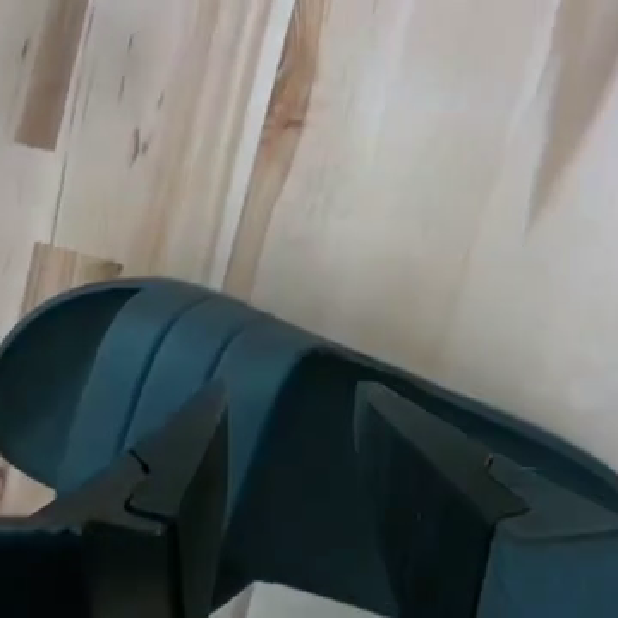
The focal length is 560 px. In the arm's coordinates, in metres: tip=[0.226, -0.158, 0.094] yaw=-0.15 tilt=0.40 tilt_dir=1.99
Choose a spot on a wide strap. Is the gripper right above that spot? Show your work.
Wide strap: pixel (265, 371)
Where the gripper would land: (331, 371)
Error right in the picture ~ -0.018 m
Error up in the picture ~ 0.001 m
Picture right, in the arm's axes = (cos(yaw), sin(yaw)) = (cos(-0.15), sin(-0.15)) = (0.989, -0.149)
Picture up, in the arm's axes = (-sin(yaw), cos(yaw)) = (0.149, 0.989)
Move = error right * picture right + error up * picture up = -0.018 * (0.989, -0.149) + 0.001 * (0.149, 0.989) = (-0.018, 0.004) m
Goal = tip + move = (0.226, -0.158) + (-0.018, 0.004) = (0.208, -0.154) m
Distance to move = sqrt((-0.018)**2 + 0.004**2) = 0.018 m
Lined up (within 0.02 m)? 0.018 < 0.02, so yes
